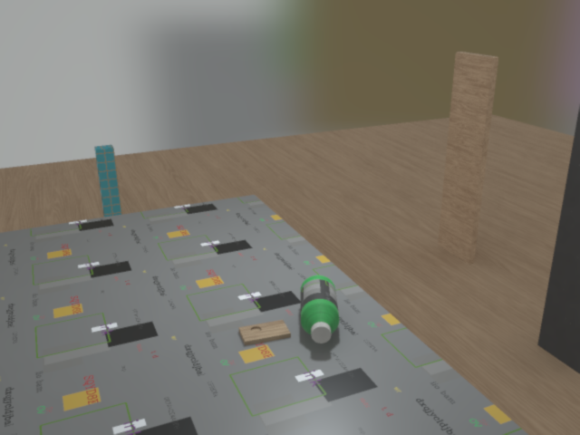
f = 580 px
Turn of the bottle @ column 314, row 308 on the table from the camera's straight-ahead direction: 1°
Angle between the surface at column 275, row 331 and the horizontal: 2°
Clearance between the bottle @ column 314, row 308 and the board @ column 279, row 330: 0.022m
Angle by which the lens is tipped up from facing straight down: 68°
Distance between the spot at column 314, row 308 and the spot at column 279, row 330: 0.075m
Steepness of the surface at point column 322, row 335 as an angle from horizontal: 90°
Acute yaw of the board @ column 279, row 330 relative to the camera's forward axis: 73°
